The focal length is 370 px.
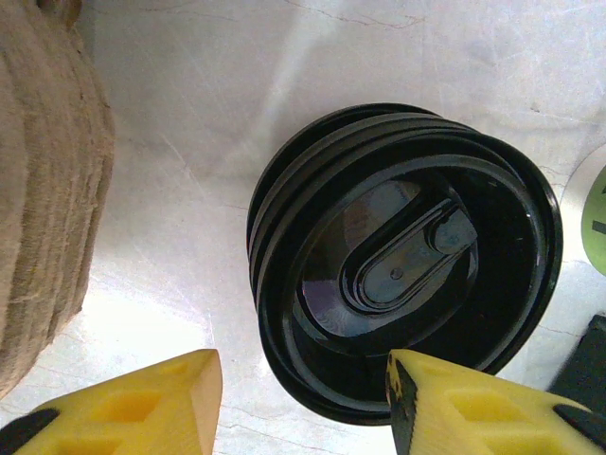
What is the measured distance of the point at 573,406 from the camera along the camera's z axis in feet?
0.207

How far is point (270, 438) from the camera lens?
178mm

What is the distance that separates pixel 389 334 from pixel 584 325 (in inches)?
4.86

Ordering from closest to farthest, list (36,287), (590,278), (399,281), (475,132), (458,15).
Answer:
(36,287) < (475,132) < (399,281) < (458,15) < (590,278)

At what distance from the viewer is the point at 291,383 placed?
10.3 cm

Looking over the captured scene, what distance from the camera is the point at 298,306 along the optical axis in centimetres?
11.5

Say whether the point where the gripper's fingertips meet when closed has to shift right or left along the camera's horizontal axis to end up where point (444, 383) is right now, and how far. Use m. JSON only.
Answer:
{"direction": "right", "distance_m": 0.027}

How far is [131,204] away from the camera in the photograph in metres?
0.140

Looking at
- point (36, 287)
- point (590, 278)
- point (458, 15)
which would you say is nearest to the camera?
point (36, 287)

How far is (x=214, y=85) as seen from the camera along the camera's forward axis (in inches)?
5.22

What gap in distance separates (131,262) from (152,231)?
0.015 meters

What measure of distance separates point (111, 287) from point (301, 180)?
10.0 centimetres

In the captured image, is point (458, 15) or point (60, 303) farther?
point (458, 15)

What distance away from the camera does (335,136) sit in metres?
0.102

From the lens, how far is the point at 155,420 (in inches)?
2.36

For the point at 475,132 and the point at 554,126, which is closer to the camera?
the point at 475,132

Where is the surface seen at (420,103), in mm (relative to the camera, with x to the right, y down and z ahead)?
(48, -49, 144)

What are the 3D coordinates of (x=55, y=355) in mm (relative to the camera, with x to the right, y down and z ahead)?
(-100, 52, 152)

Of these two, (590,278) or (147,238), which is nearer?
(147,238)

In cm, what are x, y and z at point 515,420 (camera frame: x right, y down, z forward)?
(3.6, 3.1, 6.1)

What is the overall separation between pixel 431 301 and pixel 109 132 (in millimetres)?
118

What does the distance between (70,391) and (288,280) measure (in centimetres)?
13.1

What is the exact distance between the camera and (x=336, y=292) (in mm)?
117

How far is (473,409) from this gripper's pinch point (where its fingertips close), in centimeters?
3.9

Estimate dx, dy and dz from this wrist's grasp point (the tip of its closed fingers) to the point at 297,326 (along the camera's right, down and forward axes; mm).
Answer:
(-2, -7, 15)

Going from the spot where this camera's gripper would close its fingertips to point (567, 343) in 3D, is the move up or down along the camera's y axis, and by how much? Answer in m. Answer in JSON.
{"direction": "down", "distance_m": 0.023}

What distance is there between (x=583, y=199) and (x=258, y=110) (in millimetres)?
140
